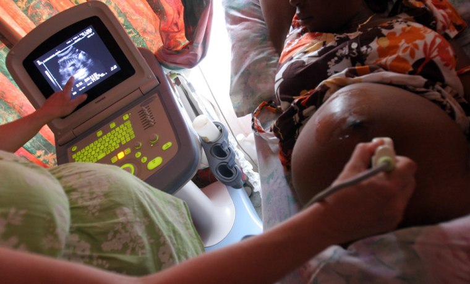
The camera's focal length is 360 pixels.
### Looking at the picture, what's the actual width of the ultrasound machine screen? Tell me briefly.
The width of the ultrasound machine screen is 26.0 centimeters.

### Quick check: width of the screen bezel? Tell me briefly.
The estimated width of the screen bezel is 26.8 centimeters.

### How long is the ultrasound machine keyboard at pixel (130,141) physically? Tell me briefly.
The overall length of the ultrasound machine keyboard at pixel (130,141) works out to 27.2 centimeters.

